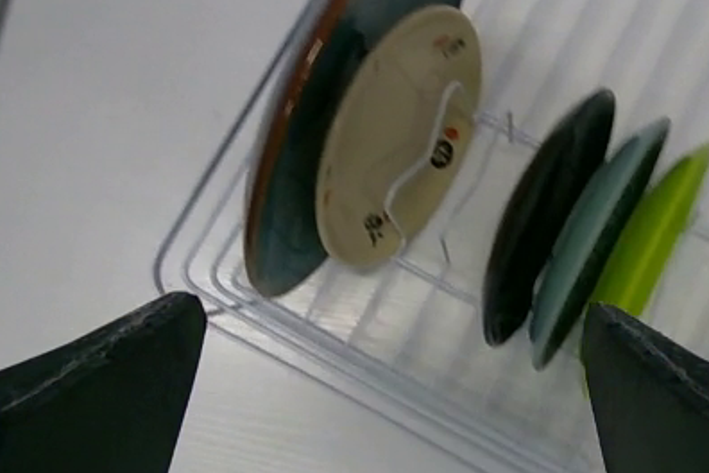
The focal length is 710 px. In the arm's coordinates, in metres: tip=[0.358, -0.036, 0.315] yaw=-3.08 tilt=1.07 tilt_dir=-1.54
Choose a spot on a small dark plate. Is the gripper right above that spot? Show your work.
Small dark plate: pixel (554, 180)
Spot straight below the gripper: (386, 349)
Gap right in the picture ≈ 0.075 m
Gap up in the picture ≈ 0.074 m
Picture right, in the arm's axes = (cos(yaw), sin(yaw)) = (cos(-3.08), sin(-3.08)) = (-0.998, -0.062)
Picture up, in the arm's axes = (-sin(yaw), cos(yaw)) = (0.062, -0.998)
Move = gap right * picture right + gap up * picture up = 0.075 * (-0.998, -0.062) + 0.074 * (0.062, -0.998) = (-0.070, -0.079) m
Goal = tip + move = (0.358, -0.036) + (-0.070, -0.079) = (0.288, -0.115) m
Length of the move = sqrt((-0.070)^2 + (-0.079)^2) = 0.106 m
Lined up (within 0.02 m)? 0.106 >= 0.02, so no
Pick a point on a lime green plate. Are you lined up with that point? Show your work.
Lime green plate: pixel (645, 246)
Spot straight below the gripper: (386, 349)
Gap right in the picture ≈ 0.113 m
Gap up in the picture ≈ 0.042 m
Picture right, in the arm's axes = (cos(yaw), sin(yaw)) = (cos(-3.08), sin(-3.08)) = (-0.998, -0.062)
Picture up, in the arm's axes = (-sin(yaw), cos(yaw)) = (0.062, -0.998)
Move = gap right * picture right + gap up * picture up = 0.113 * (-0.998, -0.062) + 0.042 * (0.062, -0.998) = (-0.110, -0.049) m
Goal = tip + move = (0.358, -0.036) + (-0.110, -0.049) = (0.248, -0.085) m
Length of the move = sqrt((-0.110)^2 + (-0.049)^2) = 0.120 m
Lined up (within 0.02 m)? 0.120 >= 0.02, so no
